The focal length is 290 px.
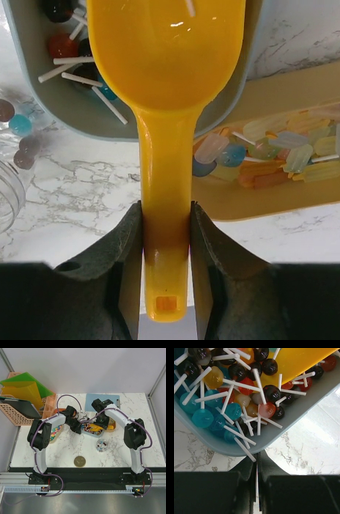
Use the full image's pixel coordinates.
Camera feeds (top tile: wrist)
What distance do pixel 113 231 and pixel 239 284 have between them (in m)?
0.065

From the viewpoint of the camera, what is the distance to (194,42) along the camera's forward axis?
9.8 cm

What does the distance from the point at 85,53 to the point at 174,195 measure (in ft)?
0.293

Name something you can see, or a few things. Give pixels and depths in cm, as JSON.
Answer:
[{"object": "grey-blue tray", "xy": [78, 124], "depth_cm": 15.5}, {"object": "orange scoop", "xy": [165, 58], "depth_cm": 9.9}, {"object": "tan tray", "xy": [282, 203], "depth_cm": 22.3}]

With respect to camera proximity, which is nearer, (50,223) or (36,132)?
(36,132)

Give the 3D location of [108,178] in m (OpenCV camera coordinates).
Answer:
(-0.053, 0.007, 0.245)

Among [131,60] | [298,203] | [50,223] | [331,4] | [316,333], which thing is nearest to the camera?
[316,333]

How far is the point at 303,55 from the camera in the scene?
0.174m

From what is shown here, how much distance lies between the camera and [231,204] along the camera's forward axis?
22.7 centimetres

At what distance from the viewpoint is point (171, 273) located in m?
0.135

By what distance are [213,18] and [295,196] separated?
0.555 ft

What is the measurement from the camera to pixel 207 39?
0.321ft

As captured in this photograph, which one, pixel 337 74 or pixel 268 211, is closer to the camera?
pixel 337 74

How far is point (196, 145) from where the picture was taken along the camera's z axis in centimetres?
20.3

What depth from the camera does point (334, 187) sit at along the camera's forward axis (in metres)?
0.222

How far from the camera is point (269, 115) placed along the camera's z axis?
15.6cm

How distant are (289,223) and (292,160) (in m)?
0.133

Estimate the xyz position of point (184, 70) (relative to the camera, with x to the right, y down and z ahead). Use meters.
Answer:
(0.005, -0.035, 0.100)
